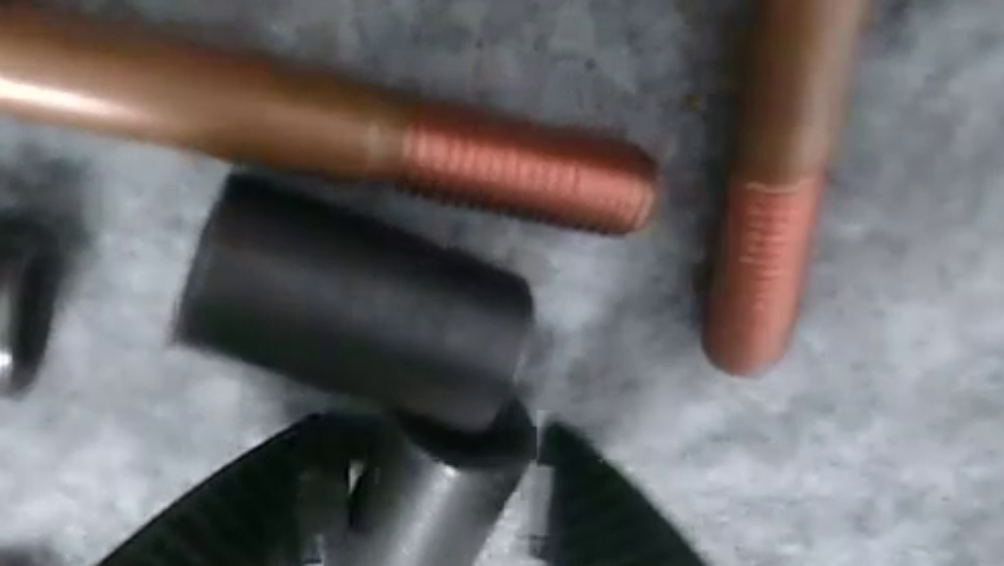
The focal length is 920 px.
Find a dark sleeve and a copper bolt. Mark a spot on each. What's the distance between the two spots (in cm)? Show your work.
Dark sleeve: pixel (410, 538), depth: about 10.7 cm
Copper bolt: pixel (224, 91), depth: about 8.1 cm
Difference in the image plane: about 4.9 cm
Depth difference = 10.7 - 8.1 = 2.6 cm
Total distance = sqrt(difference in the image plane^2 + depth difference^2) = sqrt(4.9^2 + 2.6^2) = 5.5 cm
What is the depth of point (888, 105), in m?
0.095
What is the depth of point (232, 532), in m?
0.103
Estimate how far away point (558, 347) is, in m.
0.113
